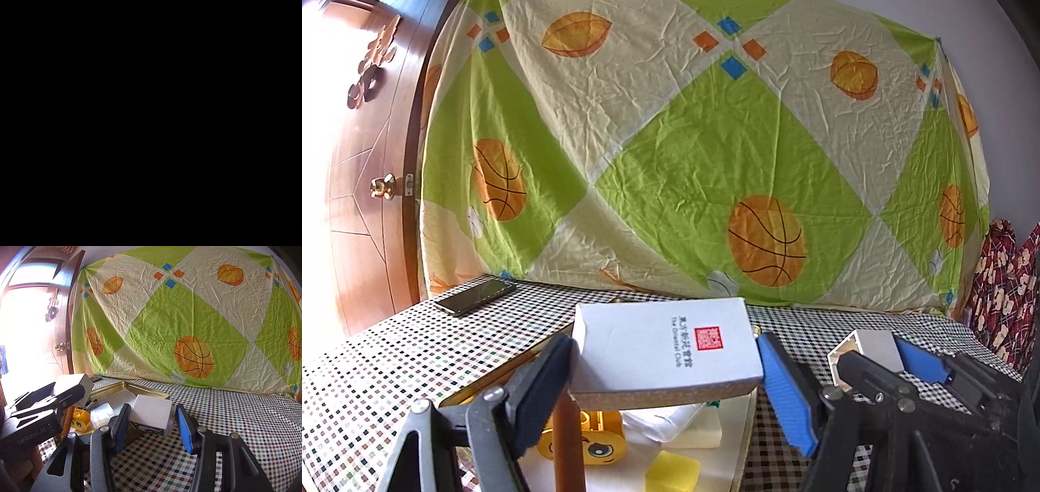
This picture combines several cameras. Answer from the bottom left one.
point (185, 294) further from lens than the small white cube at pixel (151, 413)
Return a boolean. true
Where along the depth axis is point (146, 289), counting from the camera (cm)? Around 39.1 cm.
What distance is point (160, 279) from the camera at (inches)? About 14.1 in from the camera.
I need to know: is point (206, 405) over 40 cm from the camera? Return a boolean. false
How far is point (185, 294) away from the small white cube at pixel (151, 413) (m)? Estimated: 0.440 m.
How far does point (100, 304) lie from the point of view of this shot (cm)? About 49.5 cm from the camera.
